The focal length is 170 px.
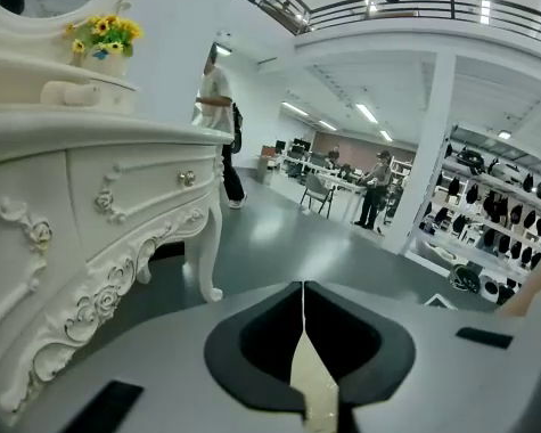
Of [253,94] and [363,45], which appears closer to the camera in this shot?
[363,45]

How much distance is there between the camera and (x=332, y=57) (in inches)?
72.56

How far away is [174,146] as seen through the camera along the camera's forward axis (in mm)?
256

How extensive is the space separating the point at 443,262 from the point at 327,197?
2082 mm

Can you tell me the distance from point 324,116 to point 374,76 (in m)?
2.391

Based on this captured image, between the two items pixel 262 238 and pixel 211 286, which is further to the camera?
pixel 262 238

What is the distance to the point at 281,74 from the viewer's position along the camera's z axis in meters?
3.462

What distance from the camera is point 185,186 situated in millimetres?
326

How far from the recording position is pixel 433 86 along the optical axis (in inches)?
38.35

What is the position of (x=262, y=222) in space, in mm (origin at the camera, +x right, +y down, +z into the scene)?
(-84, 65, 1796)

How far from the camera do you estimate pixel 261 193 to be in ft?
9.282

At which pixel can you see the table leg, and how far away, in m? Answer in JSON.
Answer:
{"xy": [207, 263], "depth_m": 0.675}

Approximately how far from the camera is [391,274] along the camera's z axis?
4.071 ft

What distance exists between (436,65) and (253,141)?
12.858 feet

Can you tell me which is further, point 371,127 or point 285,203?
point 371,127

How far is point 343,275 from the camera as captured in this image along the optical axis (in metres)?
1.179

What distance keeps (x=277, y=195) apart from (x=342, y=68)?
2.740 m

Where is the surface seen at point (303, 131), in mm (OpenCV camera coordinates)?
(965, -2633, 4869)
